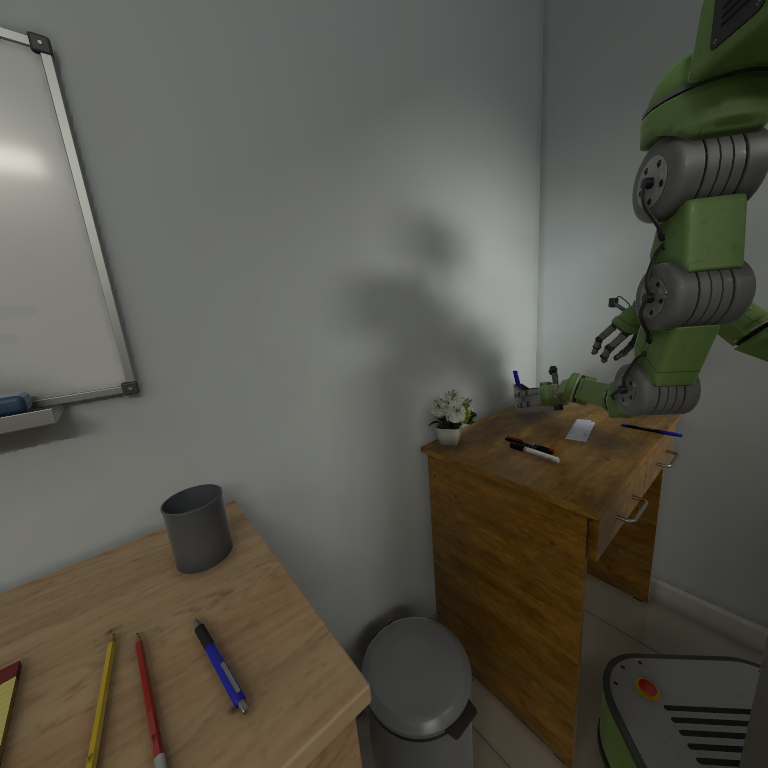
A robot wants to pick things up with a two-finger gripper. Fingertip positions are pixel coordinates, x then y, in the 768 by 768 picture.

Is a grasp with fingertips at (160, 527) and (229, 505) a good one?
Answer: Yes

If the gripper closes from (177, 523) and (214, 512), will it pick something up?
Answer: No

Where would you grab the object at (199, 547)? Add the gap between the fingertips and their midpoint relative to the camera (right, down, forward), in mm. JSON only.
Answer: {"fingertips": [[160, 529], [229, 504]], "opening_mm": 90, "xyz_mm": [-279, 197, 486]}

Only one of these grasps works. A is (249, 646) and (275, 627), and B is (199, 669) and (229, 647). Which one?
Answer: B

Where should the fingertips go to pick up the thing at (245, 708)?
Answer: [[200, 675], [233, 650]]

